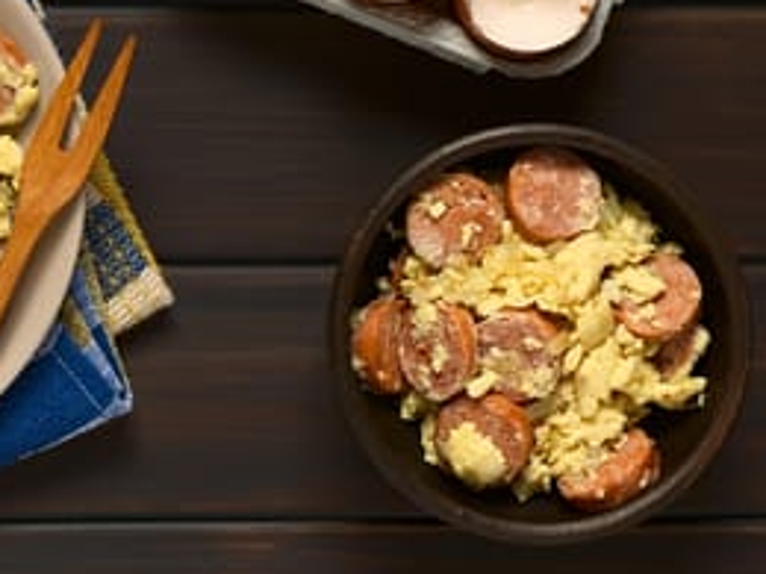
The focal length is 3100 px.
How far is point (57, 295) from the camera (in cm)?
100.8
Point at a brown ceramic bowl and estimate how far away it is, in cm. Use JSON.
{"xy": [661, 425], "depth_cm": 101.4}
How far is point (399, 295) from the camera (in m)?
1.001
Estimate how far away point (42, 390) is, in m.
1.035
